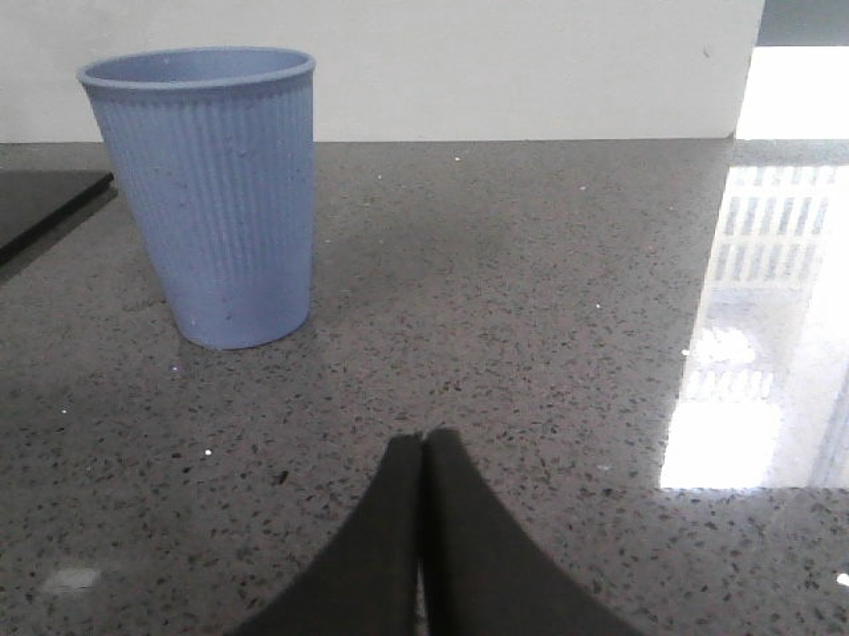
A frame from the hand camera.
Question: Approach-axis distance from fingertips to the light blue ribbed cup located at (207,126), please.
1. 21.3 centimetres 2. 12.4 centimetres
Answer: 2

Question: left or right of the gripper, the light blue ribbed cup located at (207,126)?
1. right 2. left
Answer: 2

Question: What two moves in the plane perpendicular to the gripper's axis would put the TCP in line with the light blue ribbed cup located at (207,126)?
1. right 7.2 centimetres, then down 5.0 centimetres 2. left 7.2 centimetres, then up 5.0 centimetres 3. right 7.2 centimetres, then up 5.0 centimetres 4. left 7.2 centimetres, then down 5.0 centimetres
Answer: 2

